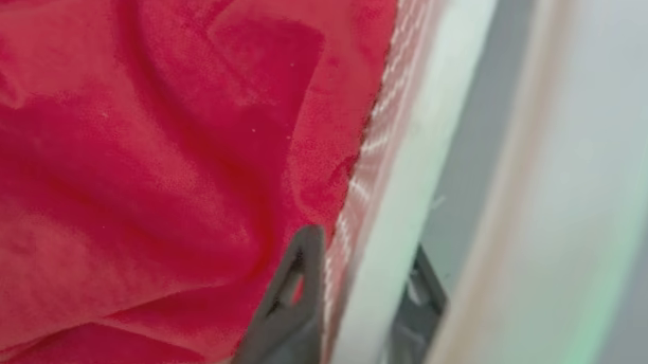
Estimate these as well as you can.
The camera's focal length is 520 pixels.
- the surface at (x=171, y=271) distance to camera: 195 mm.
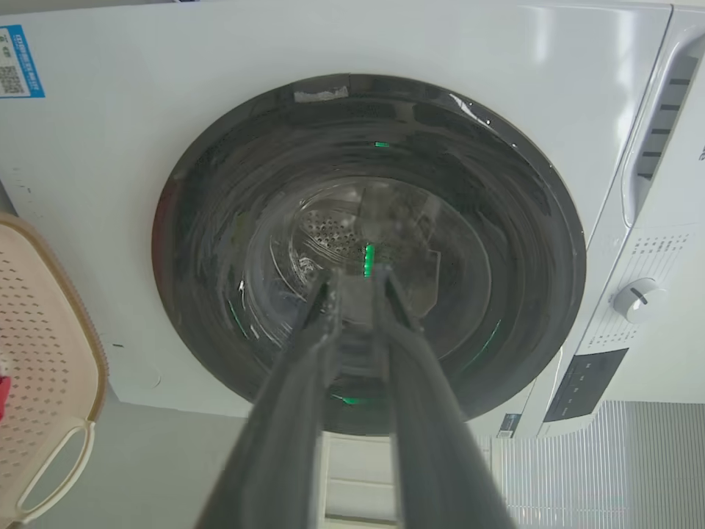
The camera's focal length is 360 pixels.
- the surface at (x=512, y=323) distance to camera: 446 mm.
